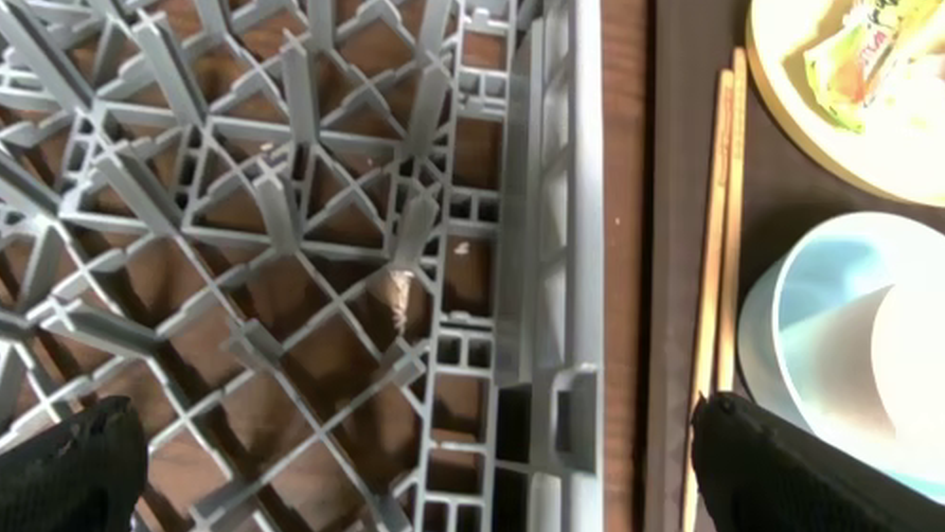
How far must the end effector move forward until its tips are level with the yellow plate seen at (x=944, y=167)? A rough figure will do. about 25 centimetres
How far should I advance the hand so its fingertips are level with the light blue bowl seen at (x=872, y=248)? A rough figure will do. about 19 centimetres
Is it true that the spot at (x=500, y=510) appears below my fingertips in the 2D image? yes
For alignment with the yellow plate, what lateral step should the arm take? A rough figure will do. 30 centimetres right
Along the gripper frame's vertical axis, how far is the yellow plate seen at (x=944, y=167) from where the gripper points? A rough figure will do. 6 centimetres down
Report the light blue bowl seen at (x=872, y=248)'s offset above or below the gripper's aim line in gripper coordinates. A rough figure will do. 7 centimetres down
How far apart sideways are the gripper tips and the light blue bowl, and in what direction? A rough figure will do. 22 centimetres right
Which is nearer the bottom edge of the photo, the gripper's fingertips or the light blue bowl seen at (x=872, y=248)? the gripper's fingertips
